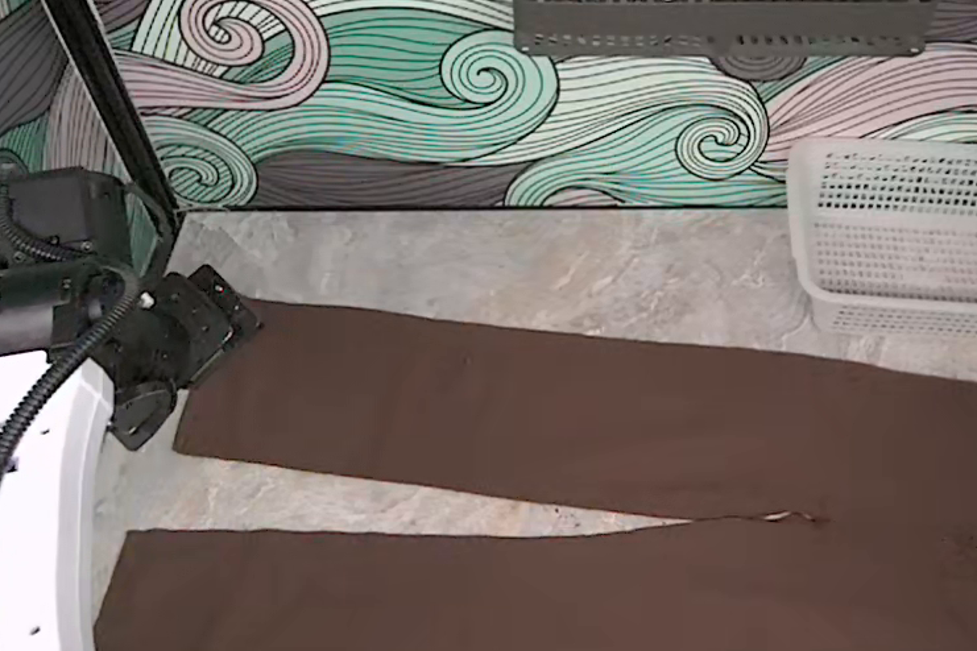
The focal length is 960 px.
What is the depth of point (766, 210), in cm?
126.3
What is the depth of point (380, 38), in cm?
110.2
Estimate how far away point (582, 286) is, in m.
1.17
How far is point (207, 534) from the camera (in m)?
0.95
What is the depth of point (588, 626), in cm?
90.6
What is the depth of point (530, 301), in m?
1.16
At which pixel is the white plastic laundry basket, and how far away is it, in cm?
(891, 243), 121.6 cm
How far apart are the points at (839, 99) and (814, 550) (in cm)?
55.6
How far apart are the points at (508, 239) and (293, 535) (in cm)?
46.1
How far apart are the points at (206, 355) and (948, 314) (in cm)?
76.7
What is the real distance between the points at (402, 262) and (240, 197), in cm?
25.8
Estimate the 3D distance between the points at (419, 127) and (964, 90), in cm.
67.4
